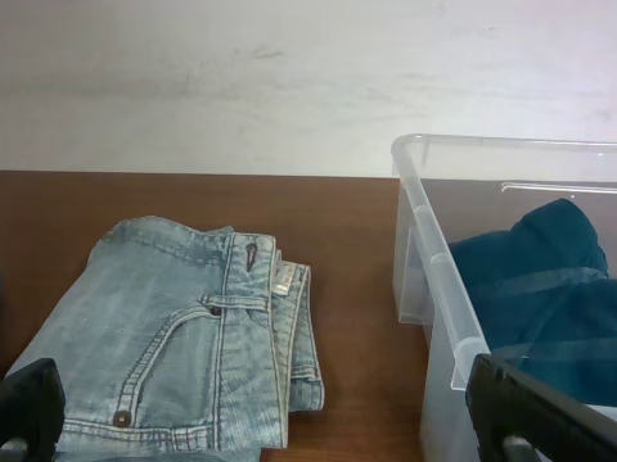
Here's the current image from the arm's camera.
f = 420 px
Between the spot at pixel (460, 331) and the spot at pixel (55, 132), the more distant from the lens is the spot at pixel (55, 132).
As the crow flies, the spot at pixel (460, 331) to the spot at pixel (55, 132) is 641 millimetres.
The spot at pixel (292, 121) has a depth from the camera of 595 millimetres.
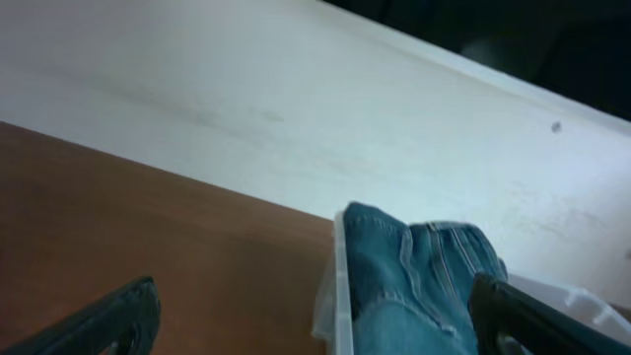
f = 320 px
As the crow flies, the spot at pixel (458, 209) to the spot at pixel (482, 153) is 130 millimetres.
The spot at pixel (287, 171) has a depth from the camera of 649 millimetres.
